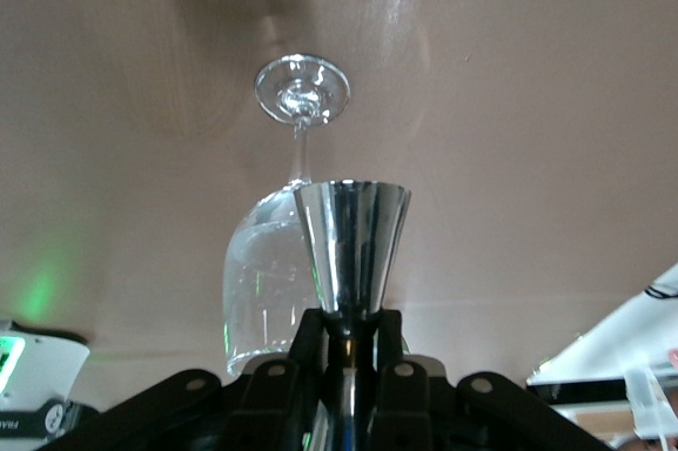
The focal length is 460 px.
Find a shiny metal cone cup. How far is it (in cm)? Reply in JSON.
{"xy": [354, 219], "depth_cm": 14.3}
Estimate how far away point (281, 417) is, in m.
0.093
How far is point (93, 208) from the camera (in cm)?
44.8
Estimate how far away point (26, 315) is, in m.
0.665
